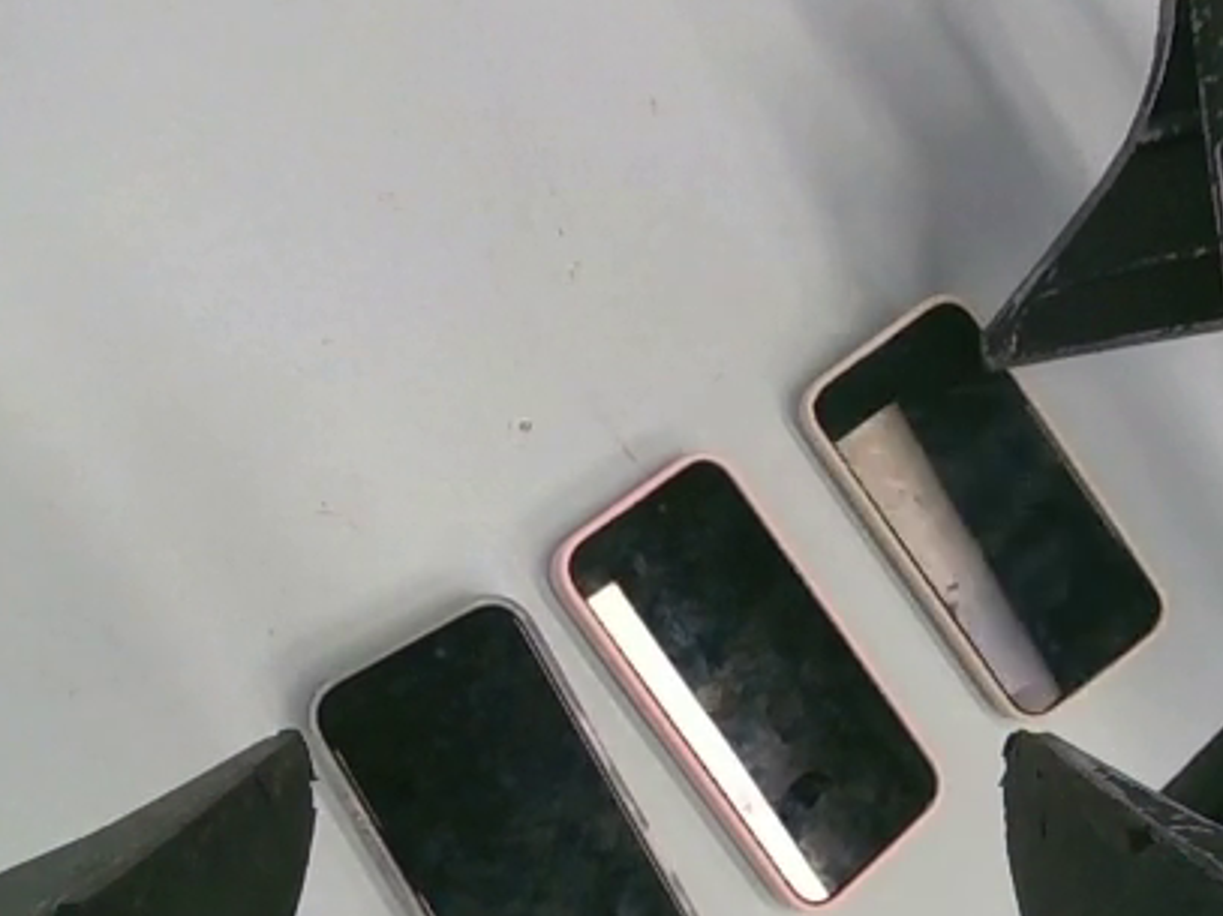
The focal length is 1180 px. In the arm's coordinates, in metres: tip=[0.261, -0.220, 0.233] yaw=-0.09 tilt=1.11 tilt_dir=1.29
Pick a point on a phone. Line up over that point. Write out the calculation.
Phone: pixel (467, 764)
Spot straight below the gripper: (409, 822)
Gap right in the image: about 0.017 m
Gap up in the image: about 0.018 m
Image right, in the arm's axes = (cos(yaw), sin(yaw)) = (cos(-0.09), sin(-0.09)) = (0.996, -0.090)
Image up, in the arm's axes = (-sin(yaw), cos(yaw)) = (0.090, 0.996)
Move = gap right * image right + gap up * image up = 0.017 * (0.996, -0.090) + 0.018 * (0.090, 0.996) = (0.019, 0.016) m
Goal = tip + move = (0.261, -0.220) + (0.019, 0.016) = (0.280, -0.204) m
Length of the move = sqrt(0.019^2 + 0.016^2) = 0.025 m
Lined up to begin with (within 0.02 m)? 0.025 >= 0.02, so no
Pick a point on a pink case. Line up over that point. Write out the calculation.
Pink case: pixel (635, 689)
Spot straight below the gripper: (409, 822)
Gap right in the image: about 0.070 m
Gap up in the image: about 0.044 m
Image right, in the arm's axes = (cos(yaw), sin(yaw)) = (cos(-0.09), sin(-0.09)) = (0.996, -0.090)
Image up, in the arm's axes = (-sin(yaw), cos(yaw)) = (0.090, 0.996)
Move = gap right * image right + gap up * image up = 0.070 * (0.996, -0.090) + 0.044 * (0.090, 0.996) = (0.074, 0.038) m
Goal = tip + move = (0.261, -0.220) + (0.074, 0.038) = (0.335, -0.182) m
Length of the move = sqrt(0.074^2 + 0.038^2) = 0.083 m
Lined up to begin with (within 0.02 m)? 0.083 >= 0.02, so no
